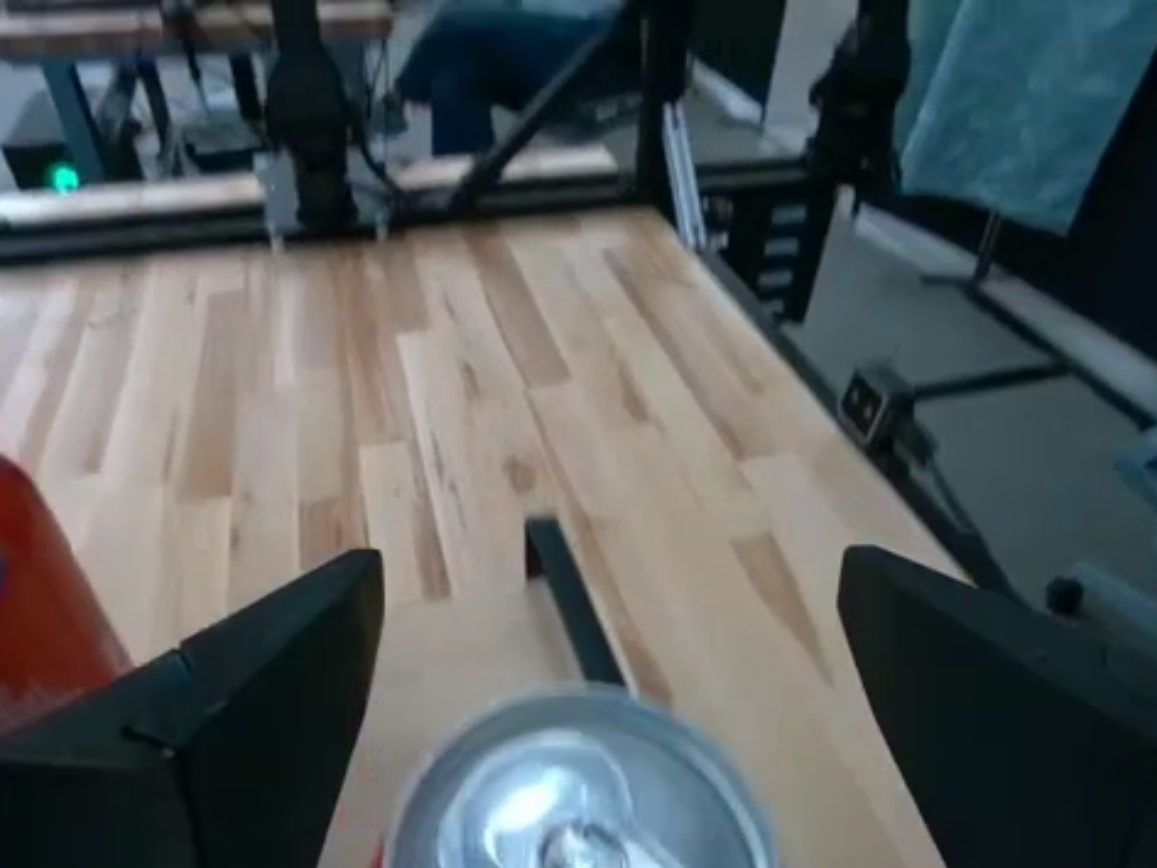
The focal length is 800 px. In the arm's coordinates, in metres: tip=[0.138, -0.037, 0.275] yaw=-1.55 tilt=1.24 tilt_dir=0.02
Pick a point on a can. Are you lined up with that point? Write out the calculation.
Can: pixel (577, 793)
Spot straight below the gripper: (610, 698)
Error right in the image ≈ -0.005 m
Error up in the image ≈ -0.015 m
Image right, in the arm's axes = (cos(yaw), sin(yaw)) = (cos(-1.55), sin(-1.55)) = (0.021, -1.000)
Image up, in the arm's axes = (-sin(yaw), cos(yaw)) = (1.000, 0.021)
Move = error right × image right + error up × image up = -0.005 × (0.021, -1.000) + (-0.015) × (1.000, 0.021) = (-0.015, 0.005) m
New position = tip + move = (0.138, -0.037) + (-0.015, 0.005) = (0.123, -0.032) m
Distance to move = √((-0.015)² + 0.005²) = 0.016 m
Lined up (within 0.02 m)? 0.016 < 0.02, so yes
